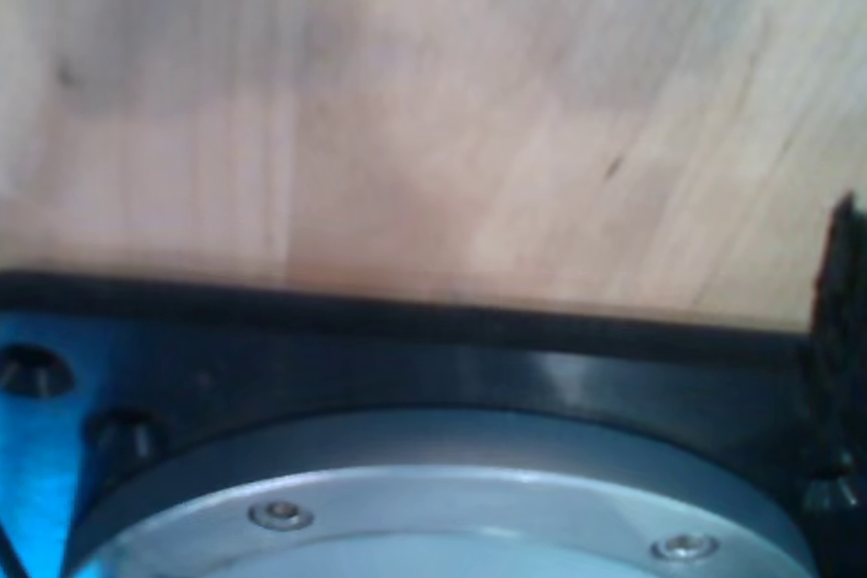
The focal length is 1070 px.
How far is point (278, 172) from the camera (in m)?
0.120
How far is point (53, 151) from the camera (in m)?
0.119
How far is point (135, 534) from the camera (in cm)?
14.6
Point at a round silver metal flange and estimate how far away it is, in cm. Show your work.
Location: (416, 508)
Edge pixels: (94, 509), (779, 509)
Span in the image = 779 - 94 = 685 px
Actual span ≈ 9.2 cm
Depth = focal length × actual span / span in the image = 1070 × 9.2 / 685 = 14.4 cm
